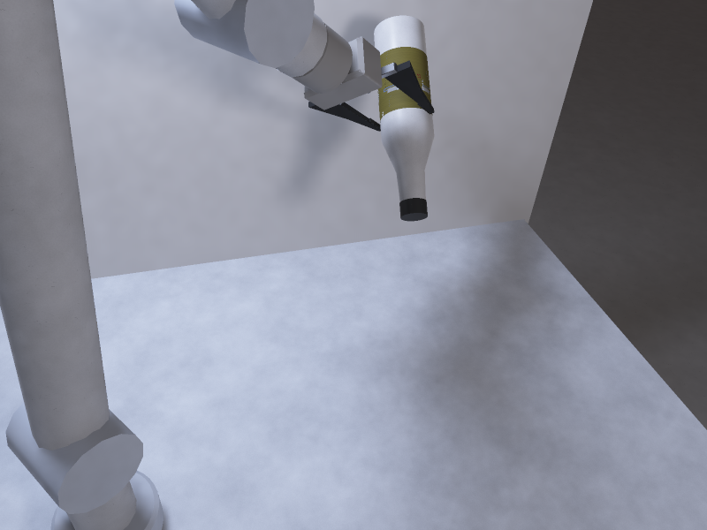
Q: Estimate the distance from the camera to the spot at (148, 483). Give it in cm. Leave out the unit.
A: 58.5
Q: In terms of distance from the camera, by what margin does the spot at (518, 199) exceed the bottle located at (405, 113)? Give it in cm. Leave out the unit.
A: 36.2
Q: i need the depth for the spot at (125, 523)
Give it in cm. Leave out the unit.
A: 54.8
